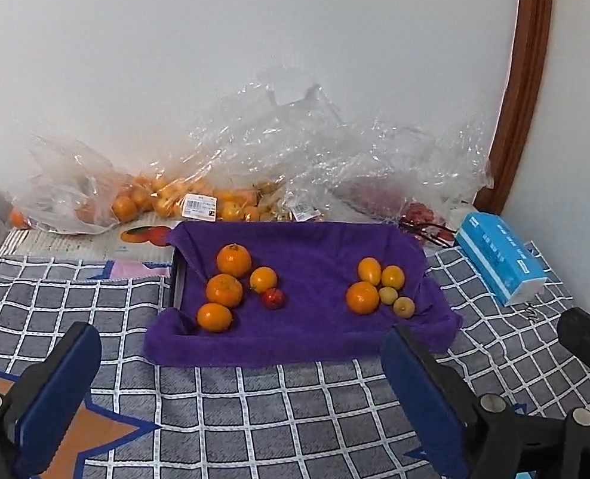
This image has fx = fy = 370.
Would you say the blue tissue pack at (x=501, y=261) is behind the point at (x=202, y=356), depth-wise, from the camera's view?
Yes.
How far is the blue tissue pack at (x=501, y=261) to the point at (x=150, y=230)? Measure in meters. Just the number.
0.53
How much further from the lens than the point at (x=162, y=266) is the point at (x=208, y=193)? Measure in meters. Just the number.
0.09
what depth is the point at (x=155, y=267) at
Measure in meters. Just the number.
0.45
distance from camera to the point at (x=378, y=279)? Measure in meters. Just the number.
0.47
